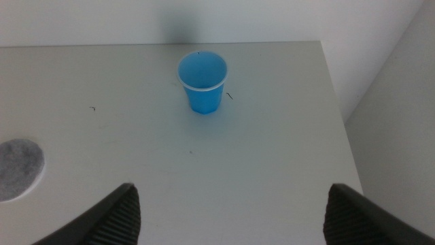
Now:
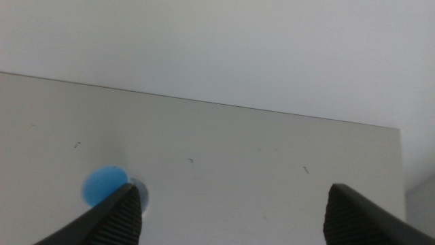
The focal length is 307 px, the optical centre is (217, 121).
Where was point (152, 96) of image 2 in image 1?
[41, 48]
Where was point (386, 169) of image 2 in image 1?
[314, 81]
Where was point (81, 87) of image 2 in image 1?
out of view
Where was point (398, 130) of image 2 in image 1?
[319, 42]
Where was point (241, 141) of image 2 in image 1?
[155, 80]
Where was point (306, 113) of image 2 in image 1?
[224, 41]
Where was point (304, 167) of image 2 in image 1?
[228, 95]
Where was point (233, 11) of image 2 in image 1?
out of view
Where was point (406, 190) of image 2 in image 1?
[344, 118]
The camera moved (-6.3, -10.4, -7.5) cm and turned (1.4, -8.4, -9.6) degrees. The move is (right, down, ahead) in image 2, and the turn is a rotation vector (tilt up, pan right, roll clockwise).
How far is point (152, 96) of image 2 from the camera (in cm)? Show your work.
In image 1: (41, 48)
Lens distortion: small
Without the rotation = (41, 48) rotated by (-1.4, 8.4, 9.6) degrees = (110, 38)
Parallax in y = 38 - 96 = -58 px
Pixels from centre = 38 - 121 = -83 px
Depth = (focal length * move down - pixels from centre * move ahead) / parallax = (307 * (-10.4) - (-83) * (-7.5)) / (-58) = (-3192.8 - 622.5) / (-58) = -3815.3 / (-58) = 65.8 cm
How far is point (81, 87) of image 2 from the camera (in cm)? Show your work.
In image 1: out of view, so can't triangulate
Estimated depth: about 64.0 cm
